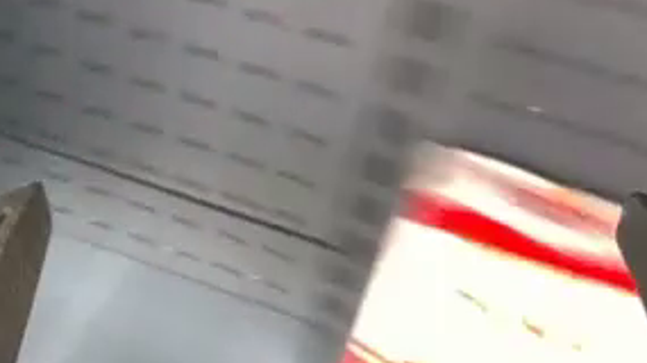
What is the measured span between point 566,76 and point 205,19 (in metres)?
0.15

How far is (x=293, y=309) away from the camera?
0.40 metres

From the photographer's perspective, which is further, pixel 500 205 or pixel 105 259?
pixel 105 259

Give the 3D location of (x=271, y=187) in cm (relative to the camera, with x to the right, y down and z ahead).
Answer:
(-2.5, 0.3, 35.3)

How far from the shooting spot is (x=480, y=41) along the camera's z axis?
29.1 cm

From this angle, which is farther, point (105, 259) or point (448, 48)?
point (105, 259)

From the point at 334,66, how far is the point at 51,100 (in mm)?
148

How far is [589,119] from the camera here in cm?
29.9

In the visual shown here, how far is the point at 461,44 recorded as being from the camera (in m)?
0.29

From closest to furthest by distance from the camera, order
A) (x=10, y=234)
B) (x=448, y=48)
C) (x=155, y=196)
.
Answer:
(x=10, y=234) → (x=448, y=48) → (x=155, y=196)

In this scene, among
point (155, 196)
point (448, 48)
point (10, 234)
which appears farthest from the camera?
point (155, 196)

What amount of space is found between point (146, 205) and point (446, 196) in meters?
0.16

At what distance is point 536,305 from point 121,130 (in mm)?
208

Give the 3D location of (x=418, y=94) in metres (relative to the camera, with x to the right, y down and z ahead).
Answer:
(0.039, -0.035, 0.311)

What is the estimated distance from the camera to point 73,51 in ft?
1.12

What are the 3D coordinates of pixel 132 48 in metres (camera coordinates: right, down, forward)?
(-0.085, -0.059, 0.331)

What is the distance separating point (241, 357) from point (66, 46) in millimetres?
178

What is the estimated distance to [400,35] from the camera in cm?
29.8

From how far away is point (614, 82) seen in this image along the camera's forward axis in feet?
0.94

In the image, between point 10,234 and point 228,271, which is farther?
point 228,271

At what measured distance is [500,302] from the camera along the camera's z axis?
1.058 feet

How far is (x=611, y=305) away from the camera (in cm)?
31.0
